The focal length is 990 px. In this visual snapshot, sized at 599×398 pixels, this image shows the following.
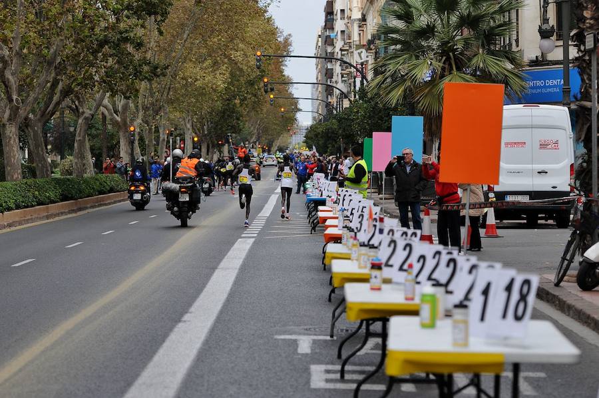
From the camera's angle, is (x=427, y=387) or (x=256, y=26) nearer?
(x=427, y=387)

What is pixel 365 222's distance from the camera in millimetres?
10078

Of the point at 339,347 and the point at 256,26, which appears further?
the point at 256,26

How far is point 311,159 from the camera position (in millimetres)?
51062

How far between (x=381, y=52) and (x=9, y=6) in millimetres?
39951

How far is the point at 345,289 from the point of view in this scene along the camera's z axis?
7.36 meters

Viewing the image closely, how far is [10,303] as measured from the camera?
11.2 meters

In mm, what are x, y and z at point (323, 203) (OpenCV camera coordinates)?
(606, 108, 24703)

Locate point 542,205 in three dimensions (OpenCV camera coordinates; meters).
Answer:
(5.64, 0.15, 22.92)

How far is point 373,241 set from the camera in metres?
9.10

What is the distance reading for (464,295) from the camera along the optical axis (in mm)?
5680

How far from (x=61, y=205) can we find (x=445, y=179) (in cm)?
1992

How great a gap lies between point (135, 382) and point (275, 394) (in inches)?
41.8

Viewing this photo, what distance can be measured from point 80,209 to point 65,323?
2365cm

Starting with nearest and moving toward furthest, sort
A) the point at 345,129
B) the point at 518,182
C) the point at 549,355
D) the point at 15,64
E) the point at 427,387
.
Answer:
the point at 549,355 → the point at 427,387 → the point at 518,182 → the point at 15,64 → the point at 345,129

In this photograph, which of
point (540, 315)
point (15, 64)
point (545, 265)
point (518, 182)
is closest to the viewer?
point (540, 315)

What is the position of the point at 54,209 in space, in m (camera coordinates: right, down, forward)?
(-7.30, 0.33, 29.45)

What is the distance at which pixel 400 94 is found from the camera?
2633 centimetres

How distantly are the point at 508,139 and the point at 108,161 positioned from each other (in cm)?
3210

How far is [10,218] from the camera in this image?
25062mm

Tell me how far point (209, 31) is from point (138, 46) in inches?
825

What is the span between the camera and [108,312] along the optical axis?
1051 centimetres

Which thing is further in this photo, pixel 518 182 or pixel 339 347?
pixel 518 182
